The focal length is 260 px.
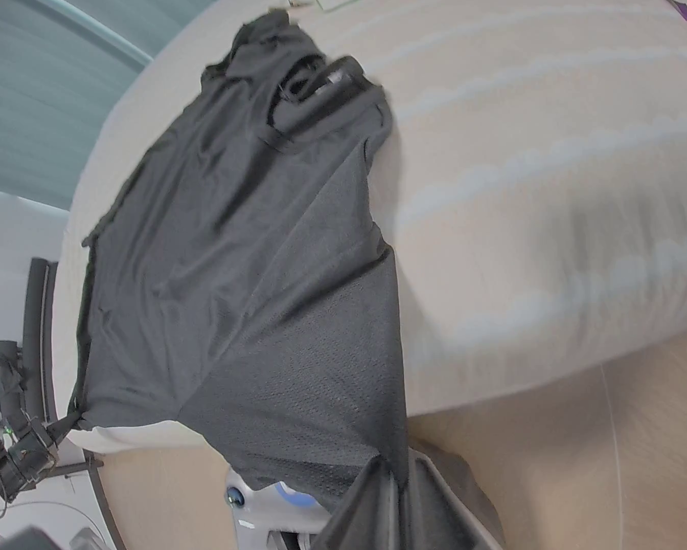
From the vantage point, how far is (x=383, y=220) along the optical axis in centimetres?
15.6

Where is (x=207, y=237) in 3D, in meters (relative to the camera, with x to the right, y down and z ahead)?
(-0.118, -0.035, 0.223)

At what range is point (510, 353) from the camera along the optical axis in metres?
0.112

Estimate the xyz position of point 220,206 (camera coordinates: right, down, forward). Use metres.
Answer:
(-0.104, -0.058, 0.219)

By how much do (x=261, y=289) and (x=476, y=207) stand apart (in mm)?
139

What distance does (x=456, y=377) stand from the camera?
12.3cm

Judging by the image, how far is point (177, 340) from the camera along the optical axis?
8.67 inches

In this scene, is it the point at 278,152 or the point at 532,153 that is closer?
the point at 532,153

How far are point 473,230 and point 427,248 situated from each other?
0.089ft

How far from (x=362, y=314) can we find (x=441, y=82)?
0.568 feet

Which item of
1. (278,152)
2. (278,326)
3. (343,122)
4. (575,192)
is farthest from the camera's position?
(278,152)

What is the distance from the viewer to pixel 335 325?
146 mm

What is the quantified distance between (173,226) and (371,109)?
0.736 ft

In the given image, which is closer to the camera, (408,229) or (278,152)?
(408,229)

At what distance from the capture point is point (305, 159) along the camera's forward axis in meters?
0.197

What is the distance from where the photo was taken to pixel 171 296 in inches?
9.34

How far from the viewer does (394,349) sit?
5.06 inches

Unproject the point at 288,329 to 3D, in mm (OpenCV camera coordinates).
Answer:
(-34, 32, 160)

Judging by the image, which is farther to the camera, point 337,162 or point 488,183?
point 337,162

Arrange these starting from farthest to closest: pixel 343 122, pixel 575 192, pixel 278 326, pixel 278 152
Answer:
pixel 278 152, pixel 343 122, pixel 278 326, pixel 575 192

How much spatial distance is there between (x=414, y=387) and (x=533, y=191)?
127 millimetres

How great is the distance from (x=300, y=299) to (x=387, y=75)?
18.6cm

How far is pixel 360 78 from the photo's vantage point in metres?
0.183
